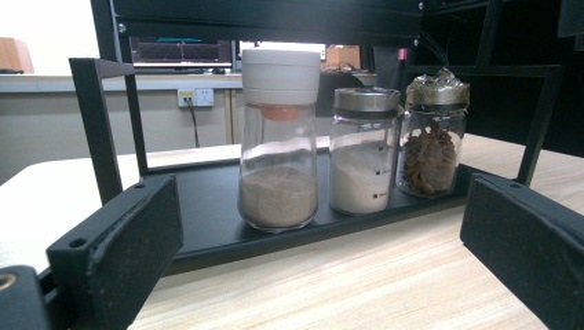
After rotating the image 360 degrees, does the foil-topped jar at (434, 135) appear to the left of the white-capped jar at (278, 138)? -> no
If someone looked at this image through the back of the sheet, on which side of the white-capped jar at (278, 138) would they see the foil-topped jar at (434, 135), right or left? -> left
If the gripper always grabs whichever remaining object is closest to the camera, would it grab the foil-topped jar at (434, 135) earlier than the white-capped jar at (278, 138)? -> no
